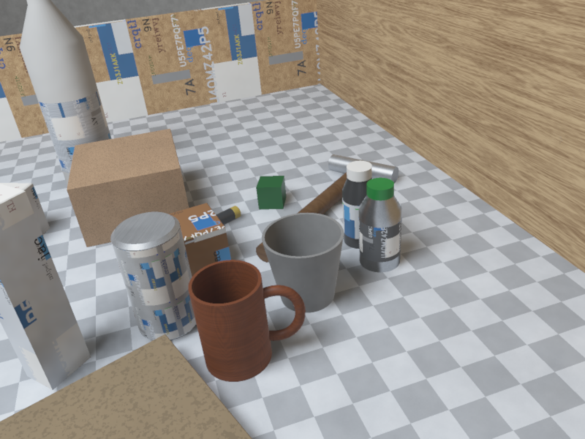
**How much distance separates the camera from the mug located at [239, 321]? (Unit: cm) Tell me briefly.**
Approximately 44.6 cm.

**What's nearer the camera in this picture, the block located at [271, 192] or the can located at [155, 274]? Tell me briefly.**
That's the can.

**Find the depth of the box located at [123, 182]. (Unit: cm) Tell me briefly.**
Maybe 67.2 cm.

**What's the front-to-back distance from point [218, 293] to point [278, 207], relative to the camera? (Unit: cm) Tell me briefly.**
Looks like 24.6 cm.

